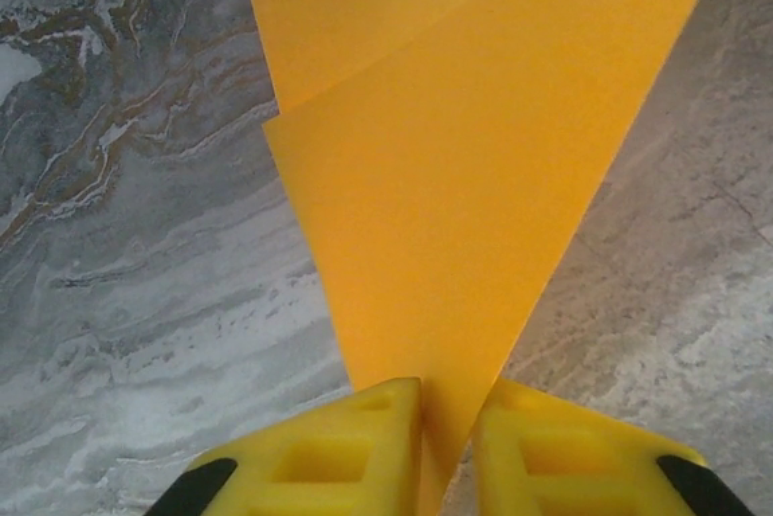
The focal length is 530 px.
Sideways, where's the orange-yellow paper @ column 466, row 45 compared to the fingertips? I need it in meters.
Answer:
Right by 0.004 metres
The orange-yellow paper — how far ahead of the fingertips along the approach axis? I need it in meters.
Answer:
0.042 metres
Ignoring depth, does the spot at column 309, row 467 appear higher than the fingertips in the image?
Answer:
No
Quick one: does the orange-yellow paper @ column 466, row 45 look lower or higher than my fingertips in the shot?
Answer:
Higher
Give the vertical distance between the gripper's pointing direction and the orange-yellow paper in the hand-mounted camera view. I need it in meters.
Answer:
Up by 0.055 metres
